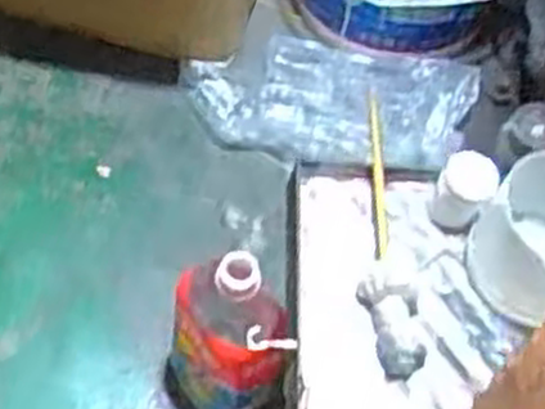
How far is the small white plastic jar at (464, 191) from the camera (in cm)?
68.7
